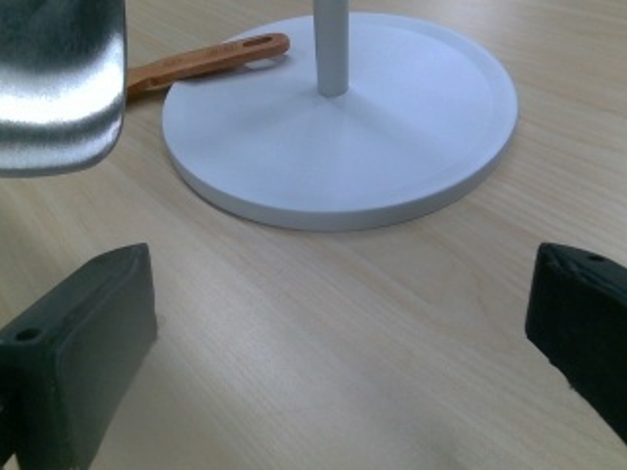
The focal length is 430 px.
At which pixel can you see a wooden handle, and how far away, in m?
[208,57], 0.273 m

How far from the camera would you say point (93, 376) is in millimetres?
69

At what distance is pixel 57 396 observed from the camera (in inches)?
2.36

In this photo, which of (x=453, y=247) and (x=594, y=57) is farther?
(x=594, y=57)

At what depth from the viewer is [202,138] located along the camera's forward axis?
23.5 cm

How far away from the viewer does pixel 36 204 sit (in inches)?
8.93

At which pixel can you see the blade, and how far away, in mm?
(6, 83), 142 mm

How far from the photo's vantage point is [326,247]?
0.637ft

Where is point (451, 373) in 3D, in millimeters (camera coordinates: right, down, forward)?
(49, 49, 153)

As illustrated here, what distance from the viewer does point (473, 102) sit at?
240mm

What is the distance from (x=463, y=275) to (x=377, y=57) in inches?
6.57

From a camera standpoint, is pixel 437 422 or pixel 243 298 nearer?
pixel 437 422

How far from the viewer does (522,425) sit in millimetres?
141

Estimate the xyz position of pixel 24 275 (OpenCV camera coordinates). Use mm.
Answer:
(-136, 19, 195)

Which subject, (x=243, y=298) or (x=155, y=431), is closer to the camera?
(x=155, y=431)

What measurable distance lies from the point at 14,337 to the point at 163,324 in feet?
0.385

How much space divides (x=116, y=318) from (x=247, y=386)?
0.088 meters

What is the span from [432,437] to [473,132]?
0.153m

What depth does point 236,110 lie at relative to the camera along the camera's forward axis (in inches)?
9.91
